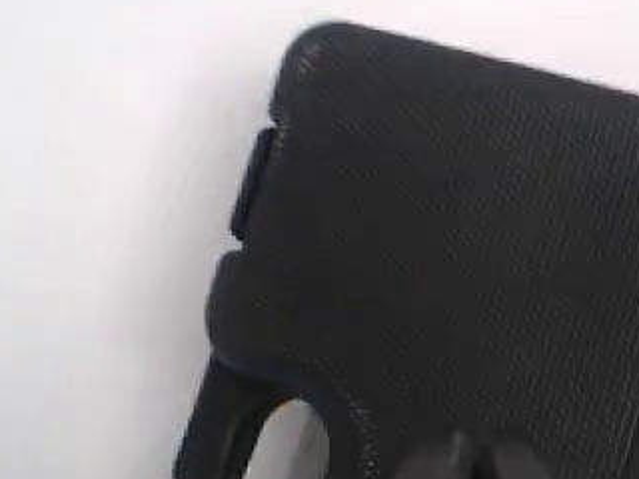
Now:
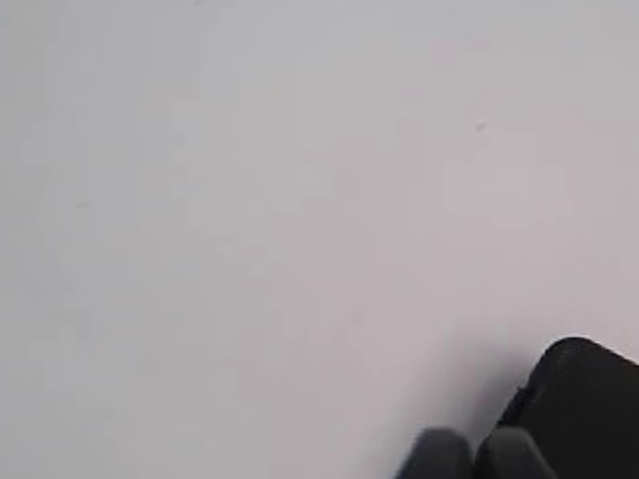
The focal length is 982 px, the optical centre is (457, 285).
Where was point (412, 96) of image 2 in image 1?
out of view
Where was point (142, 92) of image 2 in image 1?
out of view
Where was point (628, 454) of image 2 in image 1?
[434, 181]
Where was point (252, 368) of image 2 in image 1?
out of view
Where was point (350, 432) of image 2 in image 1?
[83, 246]
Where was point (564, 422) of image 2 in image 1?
[330, 159]
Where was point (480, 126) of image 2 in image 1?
out of view
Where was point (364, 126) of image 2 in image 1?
out of view
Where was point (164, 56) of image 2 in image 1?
out of view
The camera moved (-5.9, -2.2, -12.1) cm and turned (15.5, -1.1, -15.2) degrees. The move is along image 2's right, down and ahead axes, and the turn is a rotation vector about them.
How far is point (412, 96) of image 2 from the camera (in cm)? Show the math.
Match in image 1: out of view, so can't triangulate
Depth by eye ≈ 45.6 cm
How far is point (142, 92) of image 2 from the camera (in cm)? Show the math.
Match in image 1: out of view, so can't triangulate
Depth by eye ≈ 46.6 cm
